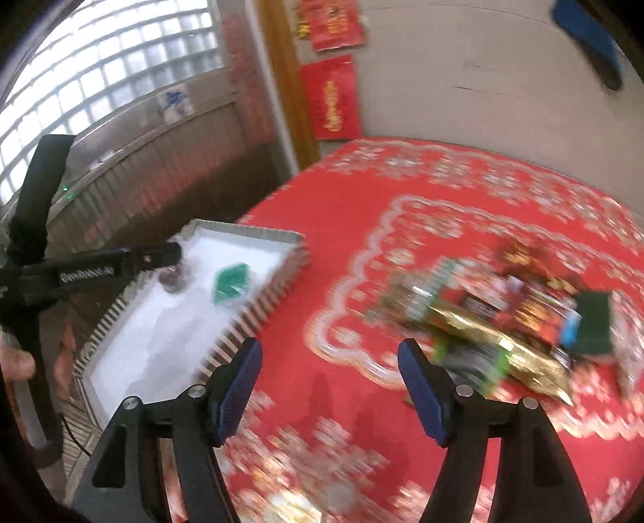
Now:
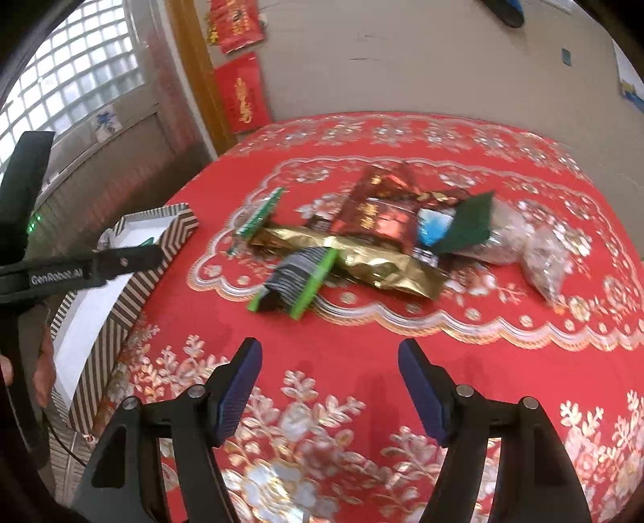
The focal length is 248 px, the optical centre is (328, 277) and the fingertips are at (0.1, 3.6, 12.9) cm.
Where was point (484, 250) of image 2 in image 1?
[602, 354]
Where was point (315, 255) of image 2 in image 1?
[489, 354]
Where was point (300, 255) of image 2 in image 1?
[480, 356]
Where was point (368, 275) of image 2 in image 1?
[527, 378]
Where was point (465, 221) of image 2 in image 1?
[591, 322]
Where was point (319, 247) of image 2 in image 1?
[493, 345]
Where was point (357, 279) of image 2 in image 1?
[513, 377]
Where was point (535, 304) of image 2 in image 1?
[616, 402]
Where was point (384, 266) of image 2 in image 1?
[541, 372]
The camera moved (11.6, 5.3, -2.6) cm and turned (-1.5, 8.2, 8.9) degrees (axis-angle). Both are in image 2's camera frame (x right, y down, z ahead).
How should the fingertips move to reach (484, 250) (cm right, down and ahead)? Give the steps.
Same point in image 1: (602, 354)
Lens distortion: too large to triangulate
Estimated depth: about 17.4 cm
Right of the camera: about 12.8 cm
Down from the camera: about -2.2 cm
Offset = (right, down, depth) - fingertips = (12.8, -2.2, 17.4) - (0.1, 3.6, 12.9) = (12.7, -5.8, 4.5) cm
Would closing now pinch that exact spot? no
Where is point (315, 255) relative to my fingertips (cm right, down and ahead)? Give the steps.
Same point in image 1: (489, 354)
Lens distortion: too large to triangulate
Estimated depth: about 18.8 cm
Right of the camera = (x - centre x) * depth / focal length = (315 - 328) * 18.8 / 248 = -1.0 cm
Down from the camera = (y - centre y) * depth / focal length = (255 - 277) * 18.8 / 248 = -1.7 cm
Offset = (right, down, depth) - fingertips = (-1.0, -1.7, 18.8) - (0.1, 3.6, 12.9) = (-1.1, -5.3, 5.9) cm
Would closing now pinch that exact spot? no
